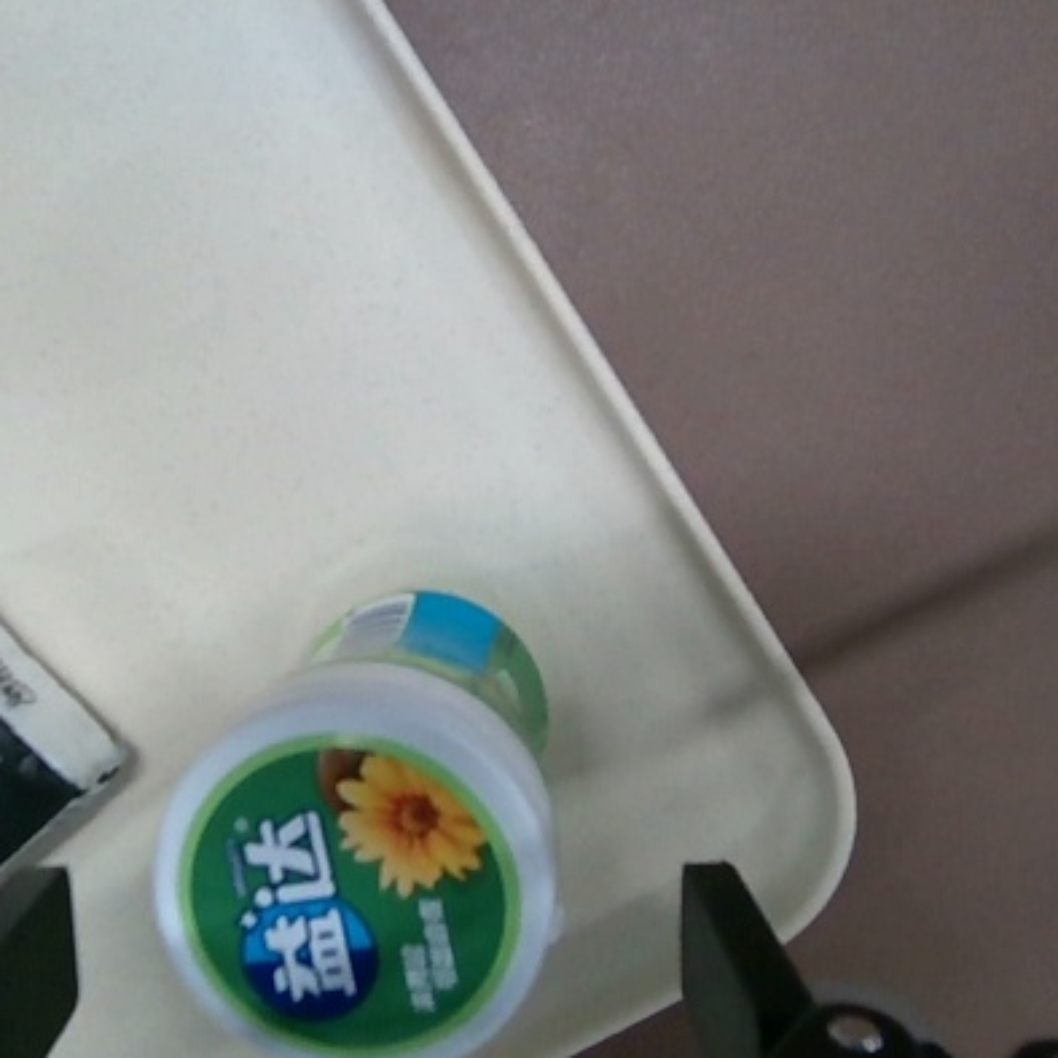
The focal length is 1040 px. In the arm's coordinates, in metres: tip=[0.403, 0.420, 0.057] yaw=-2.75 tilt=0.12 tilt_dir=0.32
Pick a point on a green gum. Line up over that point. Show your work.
Green gum: pixel (363, 887)
Going straight down, the gripper lands at: (387, 875)
Gap right in the image ≈ 0.001 m
Gap up in the image ≈ 0.007 m
Image right, in the arm's axes = (cos(yaw), sin(yaw)) = (cos(-2.75), sin(-2.75)) = (-0.924, -0.382)
Image up, in the arm's axes = (-sin(yaw), cos(yaw)) = (0.382, -0.924)
Move = gap right × image right + gap up × image up = 0.001 × (-0.924, -0.382) + 0.007 × (0.382, -0.924) = (0.002, -0.007) m
Goal = tip + move = (0.403, 0.420) + (0.002, -0.007) = (0.405, 0.413) m
Distance to move = √(0.002² + (-0.007)²) = 0.007 m
Lined up already (within 0.02 m)? 0.007 < 0.02, so yes
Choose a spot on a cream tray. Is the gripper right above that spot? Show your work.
Cream tray: pixel (256, 358)
Going straight down, the gripper lands at: (387, 875)
Gap right in the image ≈ -0.036 m
Gap up in the image ≈ 0.080 m
Image right, in the arm's axes = (cos(yaw), sin(yaw)) = (cos(-2.75), sin(-2.75)) = (-0.924, -0.382)
Image up, in the arm's axes = (-sin(yaw), cos(yaw)) = (0.382, -0.924)
Move = gap right × image right + gap up × image up = -0.036 × (-0.924, -0.382) + 0.080 × (0.382, -0.924) = (0.064, -0.060) m
Goal = tip + move = (0.403, 0.420) + (0.064, -0.060) = (0.467, 0.360) m
Distance to move = √(0.064² + (-0.060)²) = 0.088 m
Lined up (within 0.02 m)? 0.088 ≥ 0.02, so no
